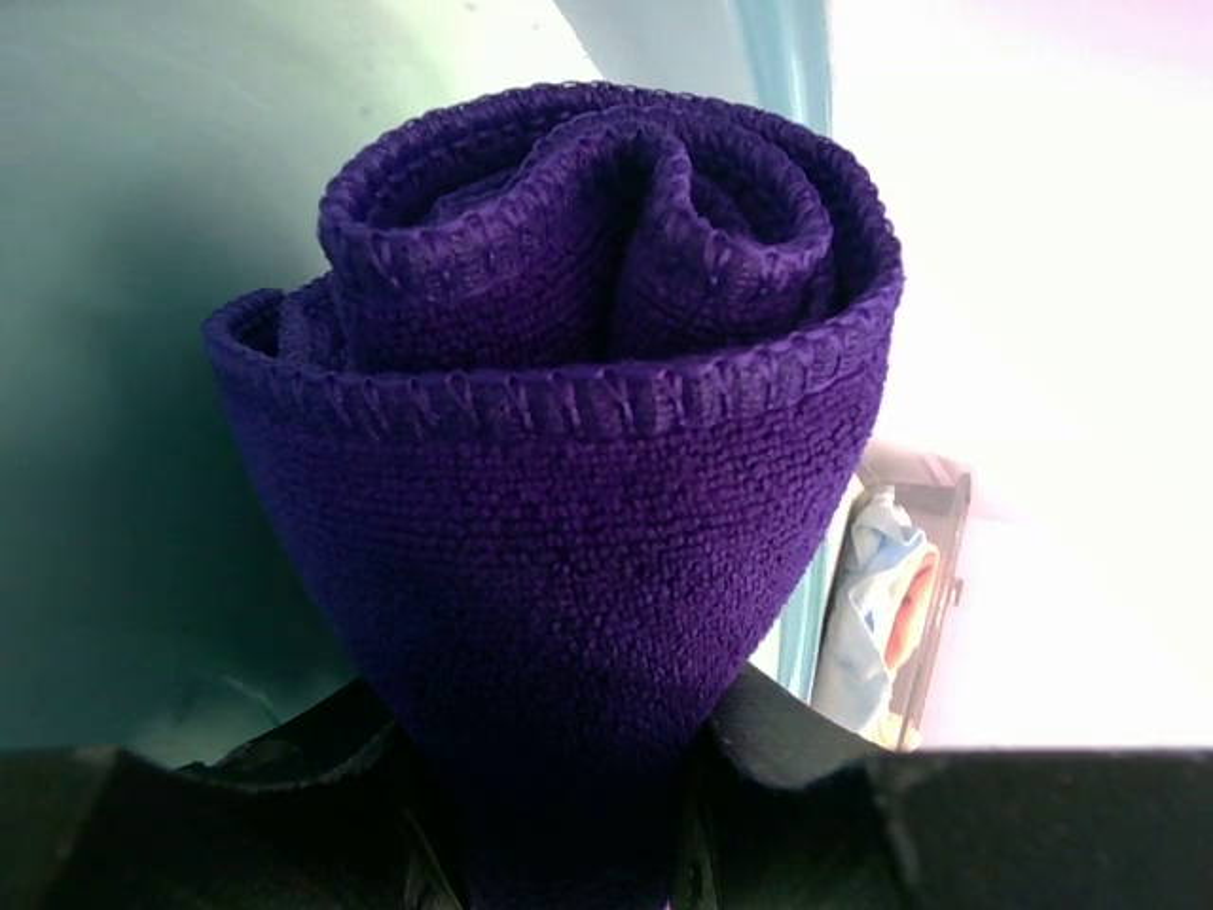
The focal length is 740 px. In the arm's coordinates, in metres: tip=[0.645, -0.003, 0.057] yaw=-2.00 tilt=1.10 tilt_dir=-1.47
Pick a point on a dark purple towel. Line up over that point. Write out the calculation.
Dark purple towel: at (554, 431)
Spot straight below the gripper: (455, 544)
Error right in the picture: about -0.065 m (as if seen from straight overhead; perspective puts the point's pixel right of the landing spot)
Error up in the picture: about 0.058 m
Picture right, in the arm's axes = (cos(yaw), sin(yaw)) = (cos(-2.00), sin(-2.00)) = (-0.416, -0.909)
Picture up, in the arm's axes = (-sin(yaw), cos(yaw)) = (0.909, -0.416)
Move = error right * picture right + error up * picture up = -0.065 * (-0.416, -0.909) + 0.058 * (0.909, -0.416) = (0.080, 0.035) m
New position = tip + move = (0.645, -0.003) + (0.080, 0.035) = (0.725, 0.032) m
Length of the move = sqrt(0.080^2 + 0.035^2) = 0.087 m
Lined up before the move (within 0.02 m)? 0.087 >= 0.02, so no
